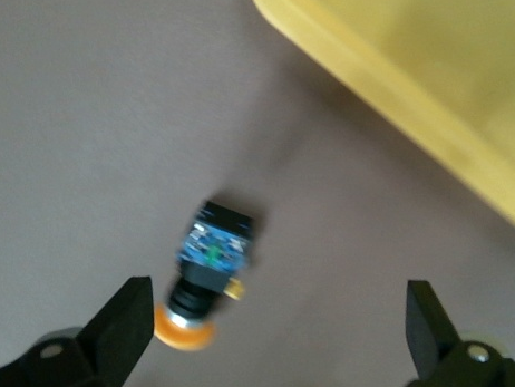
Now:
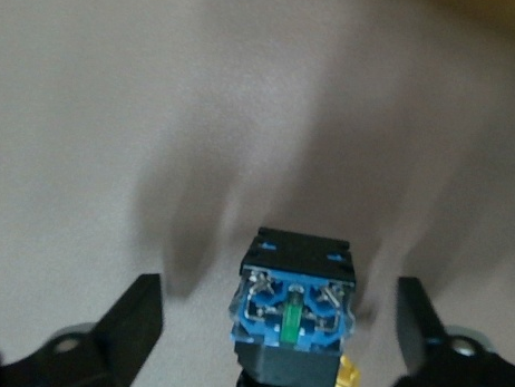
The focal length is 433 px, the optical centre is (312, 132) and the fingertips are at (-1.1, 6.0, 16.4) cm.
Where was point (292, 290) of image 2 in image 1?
[217, 238]
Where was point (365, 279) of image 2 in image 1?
[258, 242]
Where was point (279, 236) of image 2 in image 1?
[216, 208]
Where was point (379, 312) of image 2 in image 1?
[264, 262]
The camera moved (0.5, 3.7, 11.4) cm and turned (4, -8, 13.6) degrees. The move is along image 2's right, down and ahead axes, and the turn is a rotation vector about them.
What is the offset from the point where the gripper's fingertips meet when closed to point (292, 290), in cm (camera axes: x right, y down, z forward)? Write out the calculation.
Match in image 1: (217, 238)
Lens distortion: small, but the parallax is too slight for a reliable depth
Depth ≈ 12.3 cm
Right of the camera = (x − centre x) × depth ÷ focal length = (292 − 312) × 12.3 ÷ 433 = -0.6 cm
Down from the camera = (y − centre y) × depth ÷ focal length = (290 − 132) × 12.3 ÷ 433 = 4.5 cm
Offset = (right, down, depth) − fingertips = (-0.6, 4.5, 12.3) − (-1.1, 6.0, 16.4) = (0.5, -1.5, -4.1) cm
Between the fingers? no
